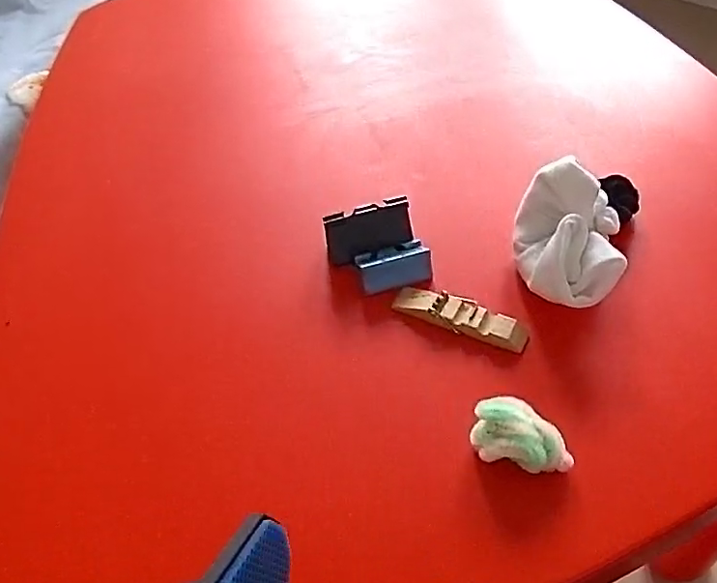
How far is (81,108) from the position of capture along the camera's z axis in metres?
0.433

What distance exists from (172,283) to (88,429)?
8.3 centimetres

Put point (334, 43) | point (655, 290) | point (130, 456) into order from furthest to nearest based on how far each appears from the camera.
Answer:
point (334, 43), point (655, 290), point (130, 456)

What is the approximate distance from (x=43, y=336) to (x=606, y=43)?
0.443 metres

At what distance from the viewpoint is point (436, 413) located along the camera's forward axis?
8.79 inches

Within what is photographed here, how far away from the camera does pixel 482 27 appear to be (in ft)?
1.465

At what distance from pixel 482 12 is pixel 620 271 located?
0.339m

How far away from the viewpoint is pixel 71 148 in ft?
1.288

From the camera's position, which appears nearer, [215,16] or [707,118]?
[707,118]

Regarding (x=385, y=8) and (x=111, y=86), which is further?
(x=385, y=8)

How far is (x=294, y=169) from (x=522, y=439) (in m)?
0.209

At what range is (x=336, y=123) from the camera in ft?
1.196

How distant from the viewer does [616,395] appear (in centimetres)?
21.7

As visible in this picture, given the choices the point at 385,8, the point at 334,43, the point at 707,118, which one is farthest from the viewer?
the point at 385,8

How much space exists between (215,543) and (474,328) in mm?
133

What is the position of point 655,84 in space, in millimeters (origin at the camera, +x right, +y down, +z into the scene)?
(206, -159, 378)

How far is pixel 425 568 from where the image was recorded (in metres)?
0.184

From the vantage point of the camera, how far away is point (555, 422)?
0.701 ft

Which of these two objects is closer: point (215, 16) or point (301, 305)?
point (301, 305)

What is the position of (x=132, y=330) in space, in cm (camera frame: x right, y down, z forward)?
(-11.0, 1.5, 27.1)

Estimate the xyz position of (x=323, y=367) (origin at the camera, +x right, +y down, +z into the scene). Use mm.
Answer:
(-15, 31, 244)

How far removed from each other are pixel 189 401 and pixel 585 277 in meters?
0.171

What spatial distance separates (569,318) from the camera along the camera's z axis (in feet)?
0.807
